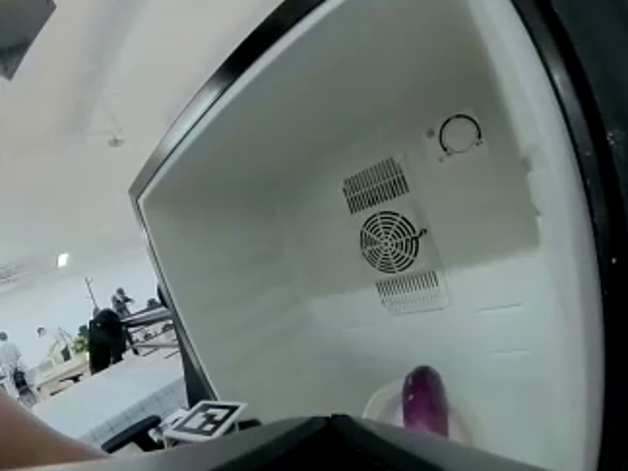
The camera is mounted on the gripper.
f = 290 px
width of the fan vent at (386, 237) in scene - 76 millimetres
